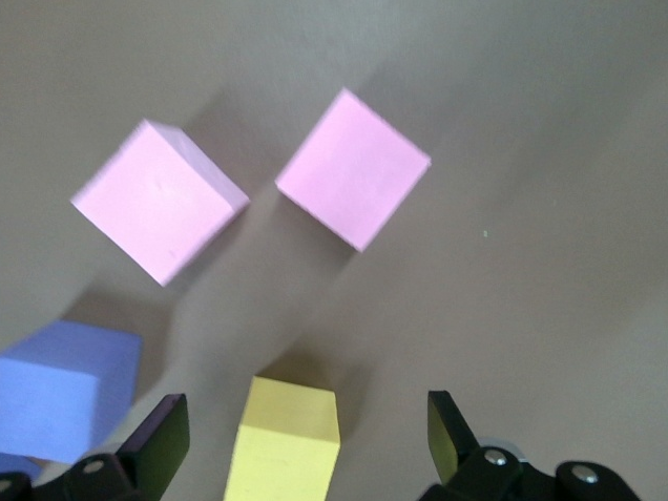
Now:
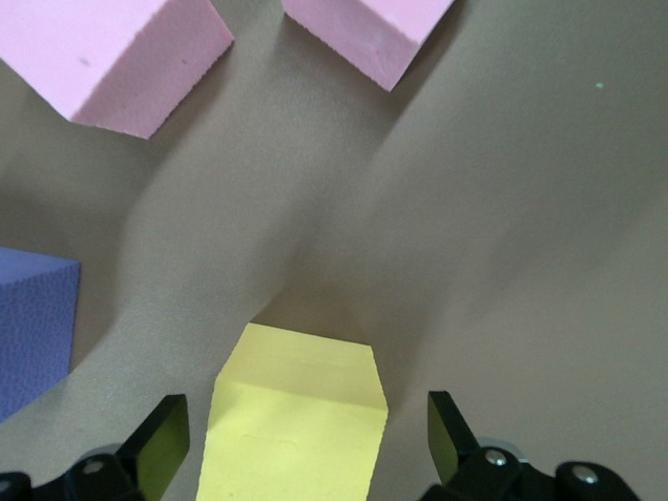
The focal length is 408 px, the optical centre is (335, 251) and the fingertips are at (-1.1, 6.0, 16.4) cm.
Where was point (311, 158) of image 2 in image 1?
[298, 273]
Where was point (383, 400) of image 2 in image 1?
[338, 436]
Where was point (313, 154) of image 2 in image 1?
[299, 272]
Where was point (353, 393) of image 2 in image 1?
[320, 431]
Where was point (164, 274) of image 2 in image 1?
[198, 345]
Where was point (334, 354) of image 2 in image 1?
[310, 401]
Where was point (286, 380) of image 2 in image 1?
[281, 424]
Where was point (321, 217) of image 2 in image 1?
[304, 310]
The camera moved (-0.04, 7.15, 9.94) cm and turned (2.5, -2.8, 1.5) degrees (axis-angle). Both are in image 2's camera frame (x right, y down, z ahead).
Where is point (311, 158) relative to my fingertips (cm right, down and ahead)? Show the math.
Same point in image 1: (298, 273)
Lens distortion: small
Corrected for the turn = (298, 273) rotated by (-2.5, 2.8, -1.5) degrees = (319, 292)
Parallax in y = 292 - 158 = 134 px
Pixels from centre = 292 - 251 = 41 px
Depth = (focal length * move down - pixels from centre * move ahead) / parallax = (408 * 7.15 - 41 * 9.94) / 134 = (2917.2 - 407.54) / 134 = 2509.66 / 134 = 18.7 cm
Right of the camera = (x - centre x) * depth / focal length = (311 - 335) * 18.7 / 408 = -1.1 cm
Down from the camera = (y - centre y) * depth / focal length = (158 - 251) * 18.7 / 408 = -4.3 cm
Offset = (right, down, depth) - fingertips = (-1.1, -4.3, 18.7) - (-1.1, 6.0, 16.4) = (0.0, -10.3, 2.3) cm
Would the fingertips close on that exact spot? no
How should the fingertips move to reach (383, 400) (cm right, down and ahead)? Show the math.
Same point in image 1: (338, 436)
Lens distortion: small
Corrected for the turn = (338, 436) rotated by (-2.5, 2.8, -1.5) degrees = (363, 458)
Parallax in y = 458 - 400 = 58 px
Pixels from centre = 458 - 251 = 207 px
Depth = (focal length * move down - pixels from centre * move ahead) / parallax = (408 * 7.15 - 207 * 9.94) / 58 = (2917.2 - 2057.58) / 58 = 859.62 / 58 = 14.8 cm
Right of the camera = (x - centre x) * depth / focal length = (383 - 335) * 14.8 / 408 = 1.7 cm
Down from the camera = (y - centre y) * depth / focal length = (400 - 251) * 14.8 / 408 = 5.4 cm
Offset = (right, down, depth) - fingertips = (1.7, 5.4, 14.8) - (-1.1, 6.0, 16.4) = (2.8, -0.6, -1.6) cm
Would the fingertips close on that exact spot? maybe
